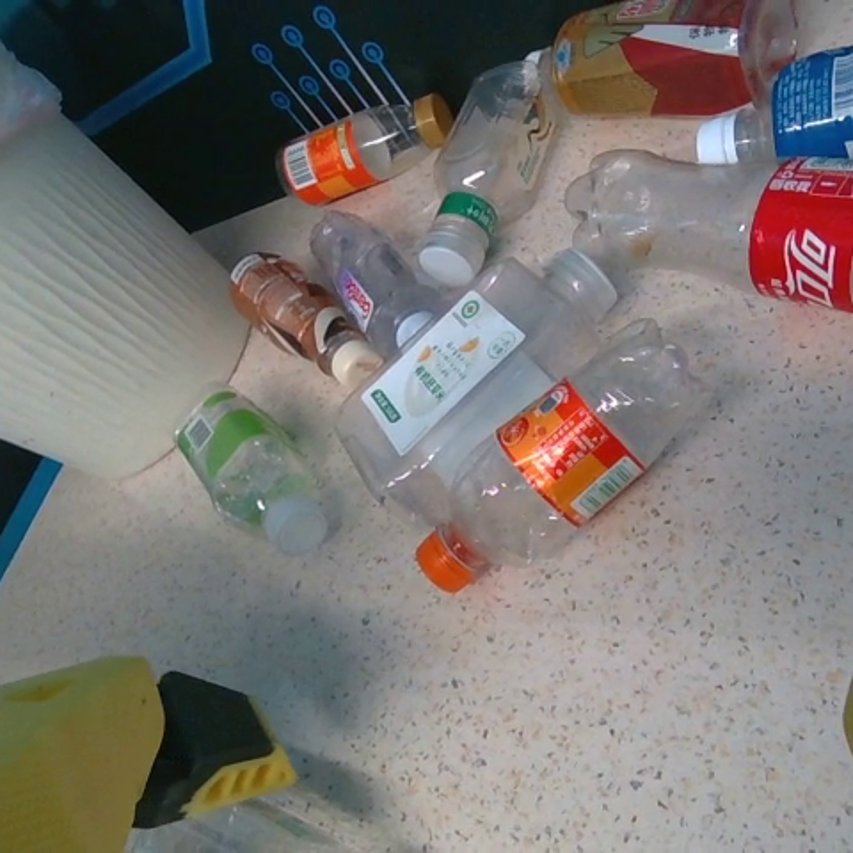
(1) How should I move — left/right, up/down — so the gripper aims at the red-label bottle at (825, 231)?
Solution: 5.2 inches right, 0.9 inches up
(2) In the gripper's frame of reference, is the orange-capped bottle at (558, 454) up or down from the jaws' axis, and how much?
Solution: 2.7 inches down
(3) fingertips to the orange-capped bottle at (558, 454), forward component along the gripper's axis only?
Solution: roughly 7.7 inches
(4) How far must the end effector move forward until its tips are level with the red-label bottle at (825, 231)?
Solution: roughly 8.5 inches
